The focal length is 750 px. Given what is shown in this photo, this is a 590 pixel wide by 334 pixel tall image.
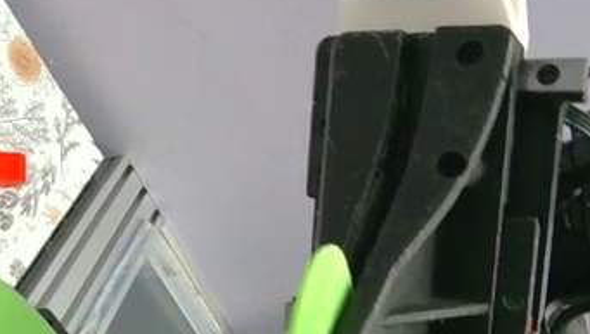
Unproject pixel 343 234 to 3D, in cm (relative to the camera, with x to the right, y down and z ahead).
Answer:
(1.2, 1.7, 18.5)

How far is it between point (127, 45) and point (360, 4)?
49.9cm

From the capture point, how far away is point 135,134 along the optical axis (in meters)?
0.766

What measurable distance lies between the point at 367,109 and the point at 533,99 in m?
0.052

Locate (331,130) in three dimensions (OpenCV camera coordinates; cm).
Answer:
(1.0, -1.0, 21.3)

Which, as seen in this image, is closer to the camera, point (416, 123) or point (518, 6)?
point (416, 123)

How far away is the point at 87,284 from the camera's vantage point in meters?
0.679

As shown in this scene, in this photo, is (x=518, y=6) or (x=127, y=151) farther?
(x=127, y=151)

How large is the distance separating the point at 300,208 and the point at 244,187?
0.202ft

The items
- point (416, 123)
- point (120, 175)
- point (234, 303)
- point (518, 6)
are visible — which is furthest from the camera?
point (234, 303)

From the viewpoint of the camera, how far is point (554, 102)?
225 millimetres

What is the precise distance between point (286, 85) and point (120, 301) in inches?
10.35

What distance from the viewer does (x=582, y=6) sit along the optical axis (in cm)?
61.2

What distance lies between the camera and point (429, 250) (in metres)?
0.211

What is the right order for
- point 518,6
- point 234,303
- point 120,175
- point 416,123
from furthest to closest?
point 234,303 → point 120,175 → point 518,6 → point 416,123

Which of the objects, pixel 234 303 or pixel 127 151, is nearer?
pixel 127 151

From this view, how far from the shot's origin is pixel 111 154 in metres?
0.776

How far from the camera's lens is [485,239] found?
0.211 metres

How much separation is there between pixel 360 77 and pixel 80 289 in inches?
20.35

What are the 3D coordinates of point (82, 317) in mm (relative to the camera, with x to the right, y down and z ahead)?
(-195, 137, 661)

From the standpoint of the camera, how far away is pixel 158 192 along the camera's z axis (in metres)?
0.806

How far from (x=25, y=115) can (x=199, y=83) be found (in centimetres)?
16.4

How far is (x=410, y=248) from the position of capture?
180 millimetres
